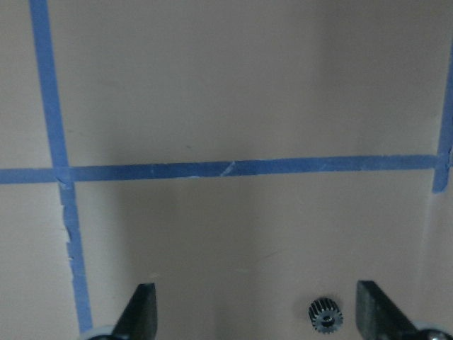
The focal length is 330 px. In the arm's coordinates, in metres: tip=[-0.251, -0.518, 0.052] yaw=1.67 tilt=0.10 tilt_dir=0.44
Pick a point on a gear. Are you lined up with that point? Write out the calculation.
Gear: at (326, 316)
Going straight down, the gripper lands at: (244, 237)
Error right in the picture ≈ 0.057 m
Error up in the picture ≈ -0.060 m
Picture right, in the arm's axes = (cos(yaw), sin(yaw)) = (cos(1.67), sin(1.67)) = (-0.099, 0.995)
Picture up, in the arm's axes = (-sin(yaw), cos(yaw)) = (-0.995, -0.099)
Move = error right × picture right + error up × picture up = 0.057 × (-0.099, 0.995) + (-0.060) × (-0.995, -0.099) = (0.054, 0.063) m
New position = tip + move = (-0.251, -0.518) + (0.054, 0.063) = (-0.197, -0.455) m
Distance to move = √(0.054² + 0.063²) = 0.083 m
Lined up (within 0.02 m)? 0.083 ≥ 0.02, so no
